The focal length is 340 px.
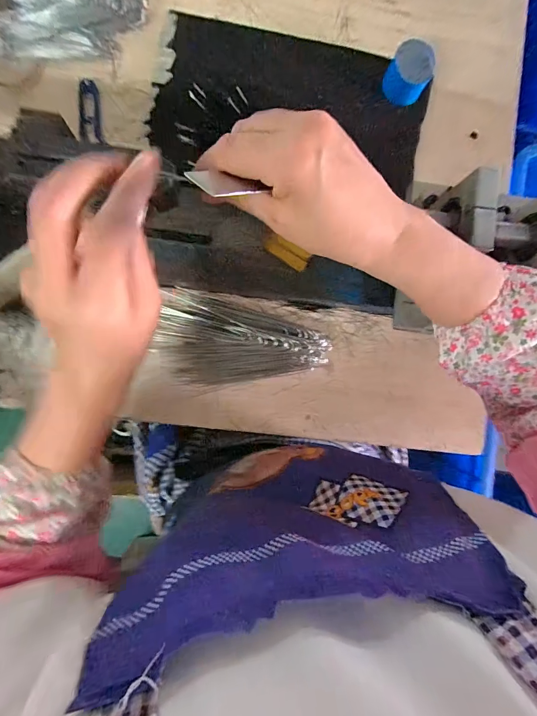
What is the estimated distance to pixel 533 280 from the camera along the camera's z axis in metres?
0.220

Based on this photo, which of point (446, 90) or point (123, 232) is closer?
point (123, 232)

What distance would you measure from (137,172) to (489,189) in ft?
0.757

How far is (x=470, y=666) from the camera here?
5.46 inches

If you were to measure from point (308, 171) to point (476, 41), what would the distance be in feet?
1.510

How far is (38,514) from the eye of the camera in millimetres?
247

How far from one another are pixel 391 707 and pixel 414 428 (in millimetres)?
323

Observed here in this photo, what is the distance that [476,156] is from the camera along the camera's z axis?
0.437 meters

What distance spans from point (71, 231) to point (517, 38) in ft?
1.965

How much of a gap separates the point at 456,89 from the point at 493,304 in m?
0.385

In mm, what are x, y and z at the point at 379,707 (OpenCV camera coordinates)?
(44, 138, 134)

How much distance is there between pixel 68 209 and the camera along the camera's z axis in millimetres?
163

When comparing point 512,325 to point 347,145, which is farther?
point 512,325

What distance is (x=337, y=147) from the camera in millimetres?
187

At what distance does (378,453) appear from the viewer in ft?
1.512

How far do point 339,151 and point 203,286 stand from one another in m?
0.237

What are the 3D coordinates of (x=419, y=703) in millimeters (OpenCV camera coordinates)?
(59, 136, 134)

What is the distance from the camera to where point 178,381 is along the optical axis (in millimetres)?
397

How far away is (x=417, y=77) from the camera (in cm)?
38.6

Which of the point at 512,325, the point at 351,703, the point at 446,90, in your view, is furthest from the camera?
the point at 446,90

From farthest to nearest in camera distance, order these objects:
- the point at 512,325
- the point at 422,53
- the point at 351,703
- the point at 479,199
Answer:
the point at 422,53 → the point at 479,199 → the point at 512,325 → the point at 351,703

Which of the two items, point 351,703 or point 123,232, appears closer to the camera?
point 351,703

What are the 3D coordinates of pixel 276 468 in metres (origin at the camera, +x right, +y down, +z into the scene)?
(0.008, 0.100, 0.306)
